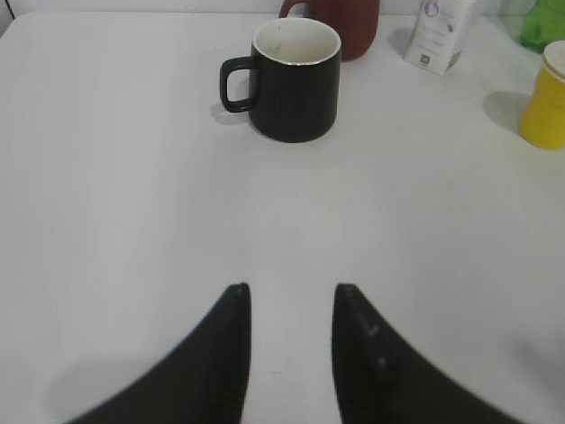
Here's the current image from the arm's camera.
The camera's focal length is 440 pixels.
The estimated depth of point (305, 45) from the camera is 17.1 inches.
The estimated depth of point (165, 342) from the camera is 11.7 inches.
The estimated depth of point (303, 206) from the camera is 14.9 inches.
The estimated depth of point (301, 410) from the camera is 10.7 inches.
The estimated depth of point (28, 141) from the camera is 16.5 inches.
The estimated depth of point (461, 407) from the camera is 2.7 inches.
